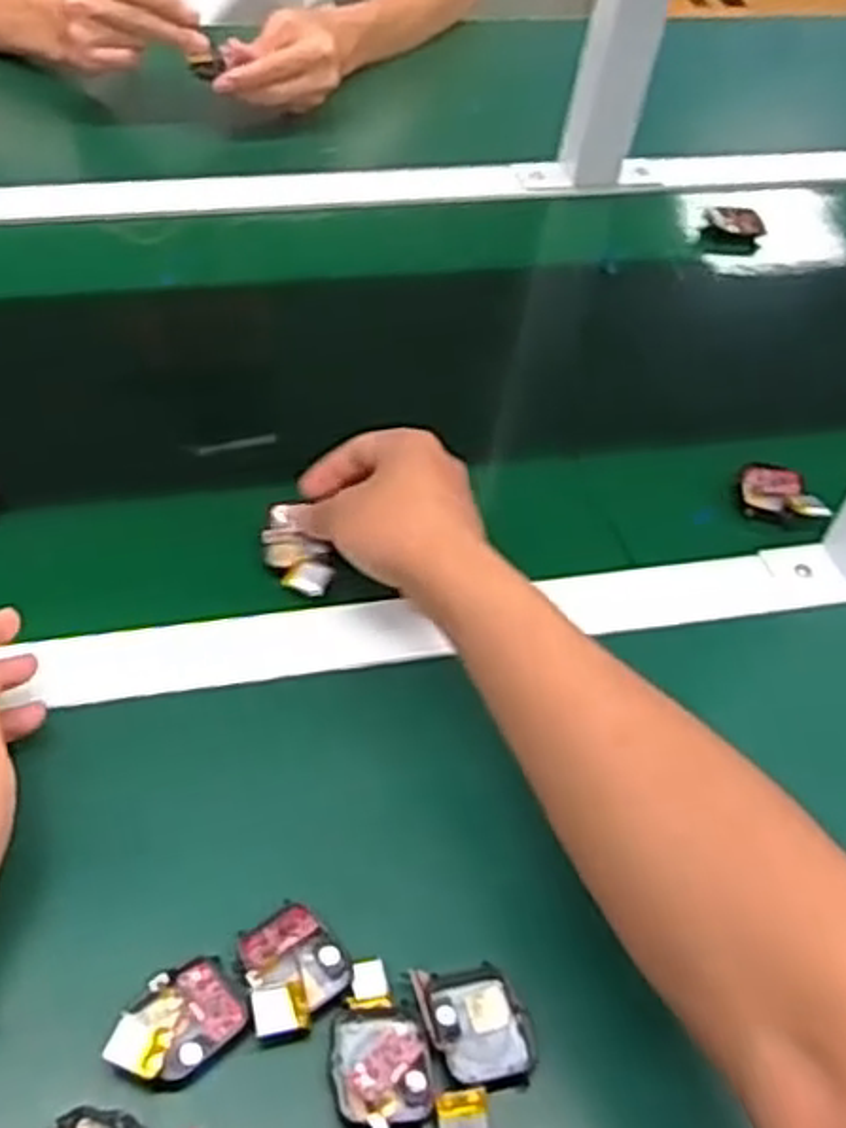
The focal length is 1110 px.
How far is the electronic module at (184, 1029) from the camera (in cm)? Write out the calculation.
Edge pixels: (116, 1070), (225, 968)
Physical span ≈ 5.8 cm
Span in the image = sqrt((225 - 116)^2 + (1070 - 968)^2) = 149 px
Depth = focal length * physical span / span in the image = 1110 * 5.8 / 149 = 43.2 cm
